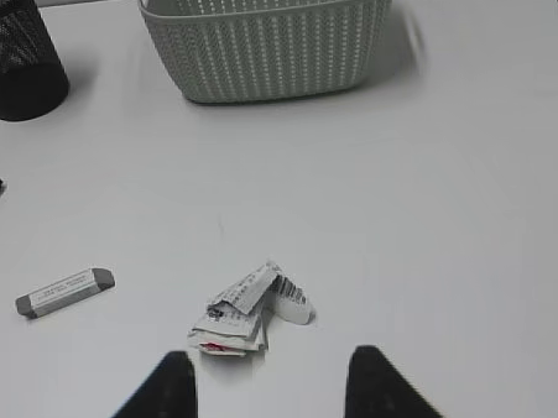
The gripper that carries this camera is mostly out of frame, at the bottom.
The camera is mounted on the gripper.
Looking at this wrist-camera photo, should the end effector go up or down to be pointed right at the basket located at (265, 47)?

up

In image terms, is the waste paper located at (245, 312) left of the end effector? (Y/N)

Y

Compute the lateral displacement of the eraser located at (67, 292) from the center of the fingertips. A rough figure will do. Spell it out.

left thirteen centimetres

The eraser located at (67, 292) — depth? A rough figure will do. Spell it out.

thirty-nine centimetres

